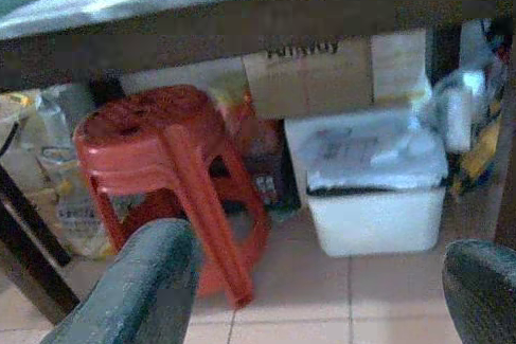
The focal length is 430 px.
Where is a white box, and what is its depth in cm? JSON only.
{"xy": [399, 221], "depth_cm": 99.3}
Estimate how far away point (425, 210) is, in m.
0.959
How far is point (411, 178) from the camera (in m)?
0.908
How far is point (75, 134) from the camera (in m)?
0.870
